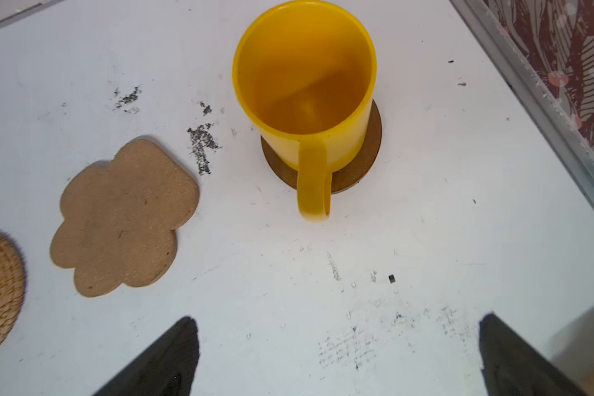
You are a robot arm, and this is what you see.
How far should I advance the hand so its fingertips are level with the dark brown coaster @ (352, 172)? Measure in m. Digits only.
0.156
What lateral offset do the fingertips have to make up to be aligned with the dark brown coaster @ (352, 172)? Measure in m. Digits only. Use signs: + is right.
+0.011
